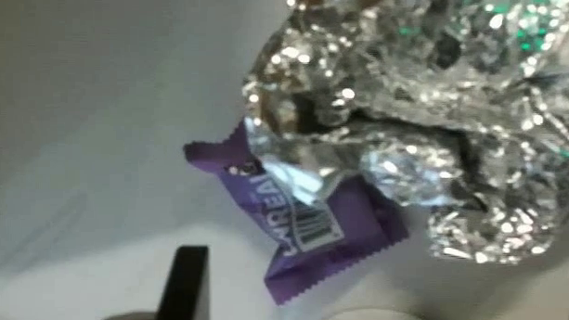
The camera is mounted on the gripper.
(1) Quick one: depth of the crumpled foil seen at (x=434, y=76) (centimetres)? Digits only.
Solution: 17.4
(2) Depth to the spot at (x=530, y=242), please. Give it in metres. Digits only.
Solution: 0.184
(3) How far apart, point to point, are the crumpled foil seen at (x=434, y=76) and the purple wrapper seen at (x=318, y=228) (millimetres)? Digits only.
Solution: 56
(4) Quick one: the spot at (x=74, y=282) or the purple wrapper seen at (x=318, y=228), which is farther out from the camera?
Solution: spot at (x=74, y=282)
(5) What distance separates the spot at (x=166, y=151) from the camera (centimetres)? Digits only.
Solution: 23.1
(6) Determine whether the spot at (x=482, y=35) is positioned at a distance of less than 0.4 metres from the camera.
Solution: yes
